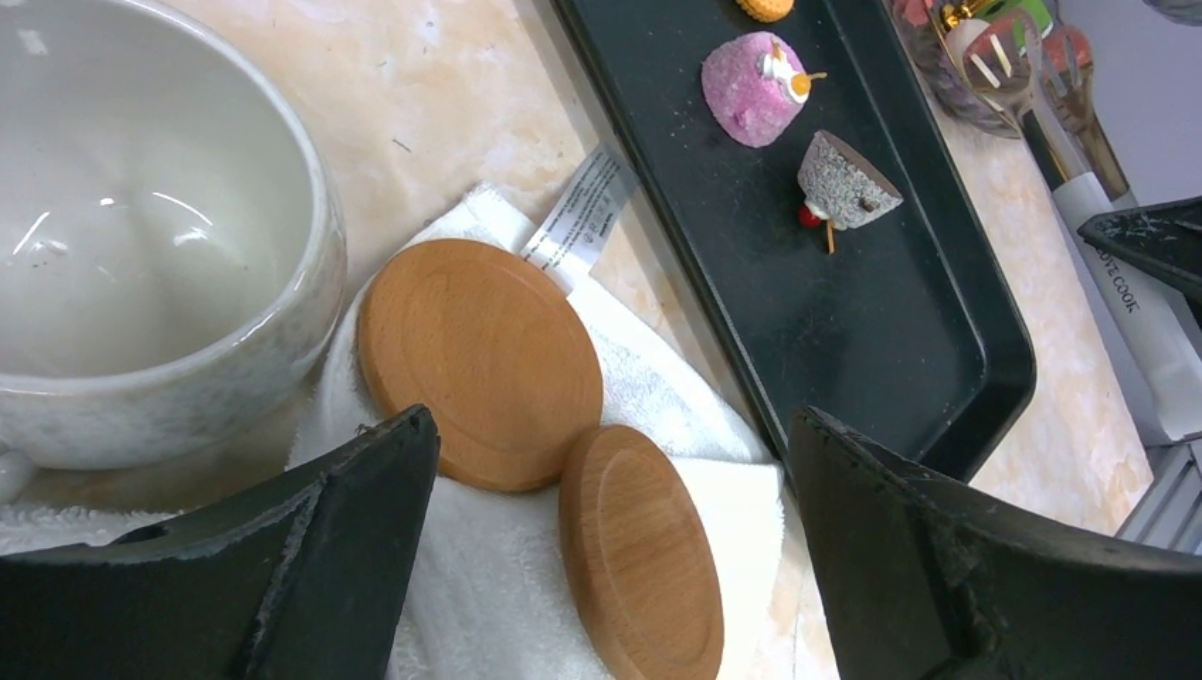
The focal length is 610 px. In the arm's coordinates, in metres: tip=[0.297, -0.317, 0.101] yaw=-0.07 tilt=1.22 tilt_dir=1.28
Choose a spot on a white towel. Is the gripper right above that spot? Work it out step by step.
White towel: pixel (489, 624)
Where the gripper would land: (526, 442)
Offset right in the image ≈ -0.022 m
Offset up in the image ≈ -0.047 m
Image right, in the arm's axes = (cos(yaw), sin(yaw)) = (cos(-0.07), sin(-0.07)) = (0.998, -0.070)
Image up, in the arm's axes = (-sin(yaw), cos(yaw)) = (0.070, 0.998)
Move = offset right × image right + offset up × image up = -0.022 × (0.998, -0.070) + (-0.047) × (0.070, 0.998) = (-0.025, -0.045) m
New position = tip + move = (0.297, -0.317) + (-0.025, -0.045) = (0.272, -0.362) m
Distance to move = √((-0.025)² + (-0.045)²) = 0.051 m
Lined up (within 0.02 m)? 0.051 ≥ 0.02, so no
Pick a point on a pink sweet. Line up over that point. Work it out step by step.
Pink sweet: pixel (753, 106)
Where the gripper would land: (526, 442)
Offset right in the image ≈ 0.116 m
Offset up in the image ≈ 0.175 m
Image right, in the arm's axes = (cos(yaw), sin(yaw)) = (cos(-0.07), sin(-0.07)) = (0.998, -0.070)
Image up, in the arm's axes = (-sin(yaw), cos(yaw)) = (0.070, 0.998)
Move = offset right × image right + offset up × image up = 0.116 × (0.998, -0.070) + 0.175 × (0.070, 0.998) = (0.128, 0.167) m
New position = tip + move = (0.297, -0.317) + (0.128, 0.167) = (0.425, -0.150) m
Distance to move = √(0.128² + 0.167²) = 0.210 m
Lined up to begin with (within 0.02 m)? 0.210 ≥ 0.02, so no
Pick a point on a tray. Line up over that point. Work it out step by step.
Tray: pixel (873, 333)
Where the gripper would land: (526, 442)
Offset right in the image ≈ 0.223 m
Offset up in the image ≈ 0.080 m
Image right, in the arm's axes = (cos(yaw), sin(yaw)) = (cos(-0.07), sin(-0.07)) = (0.998, -0.070)
Image up, in the arm's axes = (-sin(yaw), cos(yaw)) = (0.070, 0.998)
Move = offset right × image right + offset up × image up = 0.223 × (0.998, -0.070) + 0.080 × (0.070, 0.998) = (0.228, 0.064) m
New position = tip + move = (0.297, -0.317) + (0.228, 0.064) = (0.525, -0.253) m
Distance to move = √(0.228² + 0.064²) = 0.237 m
Lined up to begin with (within 0.02 m)? 0.237 ≥ 0.02, so no
